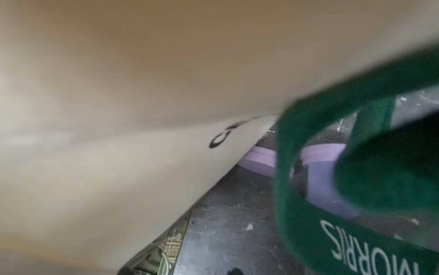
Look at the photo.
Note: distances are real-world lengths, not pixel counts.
**What distance separates point (235,188) from point (210,238)?**
43 millimetres

**Where along the depth axis is point (210,238), counting from the camera?**
201 millimetres

**At what distance from the camera does point (227,248) appear?**
198 millimetres

